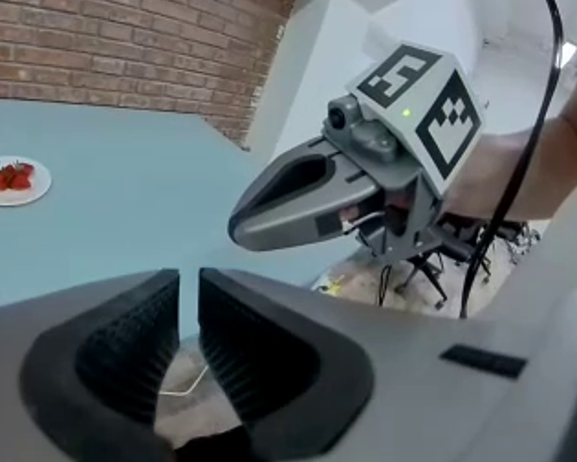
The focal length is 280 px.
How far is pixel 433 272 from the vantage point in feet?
7.370

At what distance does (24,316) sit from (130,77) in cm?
94.8

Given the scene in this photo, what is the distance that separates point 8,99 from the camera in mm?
457

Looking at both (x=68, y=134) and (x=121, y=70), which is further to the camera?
(x=121, y=70)

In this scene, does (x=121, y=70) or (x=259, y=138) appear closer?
(x=121, y=70)

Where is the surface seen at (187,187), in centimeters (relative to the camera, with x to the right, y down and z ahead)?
(-22.1, -9.0, 59.0)

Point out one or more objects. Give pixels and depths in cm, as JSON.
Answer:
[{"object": "plate", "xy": [8, 182], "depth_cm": 30.0}]

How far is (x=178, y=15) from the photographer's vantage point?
0.682 m

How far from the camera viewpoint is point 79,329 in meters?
0.060

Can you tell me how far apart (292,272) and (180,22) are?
0.856 metres

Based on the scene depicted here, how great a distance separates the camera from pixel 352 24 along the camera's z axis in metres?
1.107

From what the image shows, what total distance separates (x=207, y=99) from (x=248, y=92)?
0.226m

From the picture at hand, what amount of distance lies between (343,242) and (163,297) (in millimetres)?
633

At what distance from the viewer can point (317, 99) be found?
1256 mm

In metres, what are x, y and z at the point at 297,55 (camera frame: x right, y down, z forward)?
(0.083, -0.740, 1.073)

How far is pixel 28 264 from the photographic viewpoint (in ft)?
0.889

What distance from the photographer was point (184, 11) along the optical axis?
68.6cm

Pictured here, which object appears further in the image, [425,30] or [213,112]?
[425,30]
